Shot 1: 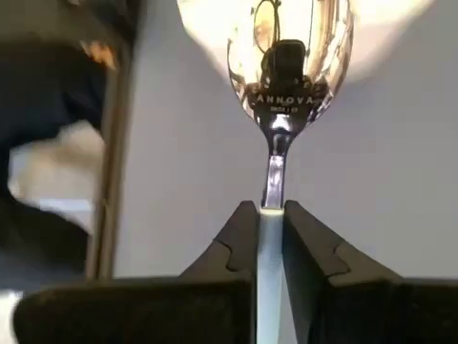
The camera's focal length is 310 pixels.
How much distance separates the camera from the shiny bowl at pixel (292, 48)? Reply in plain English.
The shiny bowl at pixel (292, 48) appears at a camera distance of 85 mm.
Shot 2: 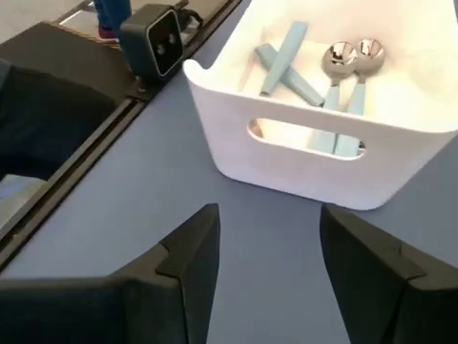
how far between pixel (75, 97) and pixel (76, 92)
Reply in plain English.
Measured in 3D, the distance from pixel (75, 97) to pixel (76, 92) is 18 mm.
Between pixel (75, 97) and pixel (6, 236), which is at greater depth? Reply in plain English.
Between pixel (75, 97) and pixel (6, 236), the greater distance from the camera belongs to pixel (75, 97).
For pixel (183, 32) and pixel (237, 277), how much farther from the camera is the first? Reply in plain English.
Compared with pixel (237, 277), pixel (183, 32) is farther from the lens by 142 mm.
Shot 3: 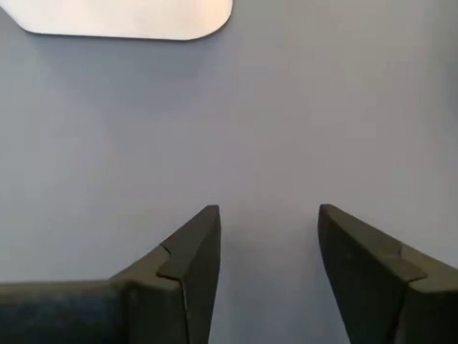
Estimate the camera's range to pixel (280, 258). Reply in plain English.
In this image, the depth of pixel (280, 258) is roughly 117 mm.
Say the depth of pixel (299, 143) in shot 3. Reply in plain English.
Looking through the camera, pixel (299, 143) in shot 3 is about 140 mm away.
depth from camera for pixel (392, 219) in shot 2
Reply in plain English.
Pixel (392, 219) in shot 2 lies at roughly 194 mm from the camera.
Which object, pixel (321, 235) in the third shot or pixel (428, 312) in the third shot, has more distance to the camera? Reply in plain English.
Of the two, pixel (321, 235) in the third shot and pixel (428, 312) in the third shot, the farther is pixel (321, 235) in the third shot.
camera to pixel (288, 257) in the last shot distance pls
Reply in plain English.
From where the picture was taken, pixel (288, 257) in the last shot is about 117 mm away.
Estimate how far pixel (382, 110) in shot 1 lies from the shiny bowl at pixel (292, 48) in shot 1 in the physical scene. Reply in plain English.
Measured in 3D, the distance from the shiny bowl at pixel (292, 48) in shot 1 to pixel (382, 110) in shot 1 is 164 mm.
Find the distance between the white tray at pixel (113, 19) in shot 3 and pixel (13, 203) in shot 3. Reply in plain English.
A straight line from the white tray at pixel (113, 19) in shot 3 to pixel (13, 203) in shot 3 would be 98 mm long.
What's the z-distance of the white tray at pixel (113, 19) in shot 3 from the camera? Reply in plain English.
The estimated depth of the white tray at pixel (113, 19) in shot 3 from the camera is 155 mm.
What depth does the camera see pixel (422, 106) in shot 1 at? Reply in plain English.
In camera coordinates, pixel (422, 106) in shot 1 has a depth of 214 mm.
